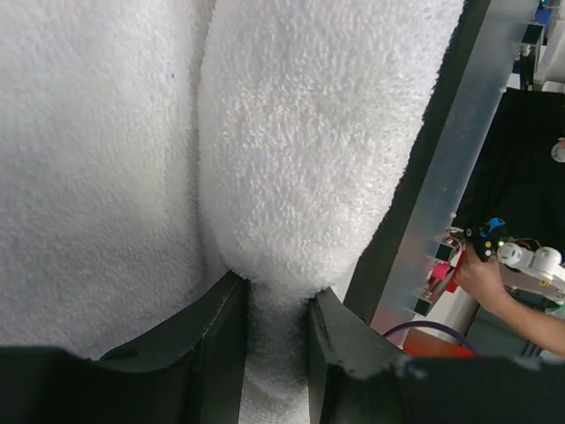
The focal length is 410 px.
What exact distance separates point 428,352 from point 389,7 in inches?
48.71

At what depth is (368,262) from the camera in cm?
36.5

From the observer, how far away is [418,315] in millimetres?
838

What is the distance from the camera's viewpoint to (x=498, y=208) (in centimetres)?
92.5

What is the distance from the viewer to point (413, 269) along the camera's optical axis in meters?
0.608

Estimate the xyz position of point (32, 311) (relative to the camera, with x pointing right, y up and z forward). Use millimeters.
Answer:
(-63, -25, 102)

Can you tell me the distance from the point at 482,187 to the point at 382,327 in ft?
1.788

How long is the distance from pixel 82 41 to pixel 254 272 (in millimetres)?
73

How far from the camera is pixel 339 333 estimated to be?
0.283ft

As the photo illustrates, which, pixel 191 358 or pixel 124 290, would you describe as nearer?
pixel 191 358

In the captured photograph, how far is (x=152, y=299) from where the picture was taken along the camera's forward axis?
139 millimetres

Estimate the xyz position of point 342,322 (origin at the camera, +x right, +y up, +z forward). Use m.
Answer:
(0.014, -0.026, 0.093)

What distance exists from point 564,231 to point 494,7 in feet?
2.133

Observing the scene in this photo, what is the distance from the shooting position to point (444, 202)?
628 millimetres

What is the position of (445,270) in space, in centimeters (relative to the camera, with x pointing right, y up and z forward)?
(34.6, -12.4, 85.3)

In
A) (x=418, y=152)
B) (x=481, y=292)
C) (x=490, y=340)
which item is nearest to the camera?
(x=418, y=152)

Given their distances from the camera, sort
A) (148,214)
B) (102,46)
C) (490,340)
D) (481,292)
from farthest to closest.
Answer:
(490,340) → (481,292) → (148,214) → (102,46)

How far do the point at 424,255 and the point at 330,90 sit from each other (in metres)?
0.598

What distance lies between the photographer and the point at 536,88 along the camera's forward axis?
3.129ft

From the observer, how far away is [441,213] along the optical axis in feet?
2.145

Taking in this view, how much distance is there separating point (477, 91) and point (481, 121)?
0.146 m

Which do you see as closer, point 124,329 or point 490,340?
point 124,329

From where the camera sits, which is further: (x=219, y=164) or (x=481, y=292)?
(x=481, y=292)
